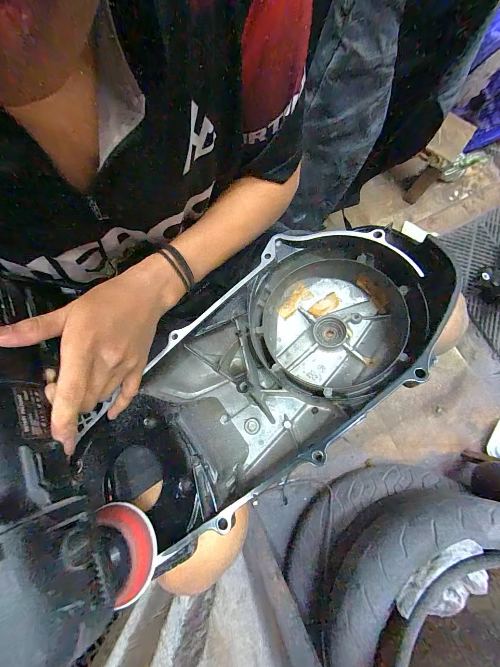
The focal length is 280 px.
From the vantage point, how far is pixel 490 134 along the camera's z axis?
78.9cm

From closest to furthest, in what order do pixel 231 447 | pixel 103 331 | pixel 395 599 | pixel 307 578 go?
1. pixel 103 331
2. pixel 231 447
3. pixel 395 599
4. pixel 307 578

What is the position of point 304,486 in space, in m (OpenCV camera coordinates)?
(0.137, 0.386, 0.700)

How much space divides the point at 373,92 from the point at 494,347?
72.7cm

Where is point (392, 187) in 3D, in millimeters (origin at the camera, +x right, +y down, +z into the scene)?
(434, -442, 839)

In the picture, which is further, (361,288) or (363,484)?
(363,484)

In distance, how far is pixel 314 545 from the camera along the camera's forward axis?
0.58 metres

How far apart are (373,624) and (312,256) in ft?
1.62

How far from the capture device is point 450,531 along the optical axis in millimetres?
394

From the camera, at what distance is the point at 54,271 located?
268mm

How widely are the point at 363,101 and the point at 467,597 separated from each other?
2.238ft

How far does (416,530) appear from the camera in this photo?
40.8cm

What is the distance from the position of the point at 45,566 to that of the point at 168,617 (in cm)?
26.9

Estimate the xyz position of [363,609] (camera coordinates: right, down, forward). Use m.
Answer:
(0.158, 0.384, 0.384)

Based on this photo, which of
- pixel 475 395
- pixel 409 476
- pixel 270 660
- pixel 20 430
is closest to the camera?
pixel 20 430

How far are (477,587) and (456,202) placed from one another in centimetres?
97.1

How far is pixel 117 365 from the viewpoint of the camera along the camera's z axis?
24.2 cm

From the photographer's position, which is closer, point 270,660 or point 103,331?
point 103,331

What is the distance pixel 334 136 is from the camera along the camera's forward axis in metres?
0.44

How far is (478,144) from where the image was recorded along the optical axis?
0.81 meters

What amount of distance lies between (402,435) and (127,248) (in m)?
0.77

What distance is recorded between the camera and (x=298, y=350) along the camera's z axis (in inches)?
13.27

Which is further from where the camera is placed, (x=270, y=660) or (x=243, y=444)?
(x=270, y=660)
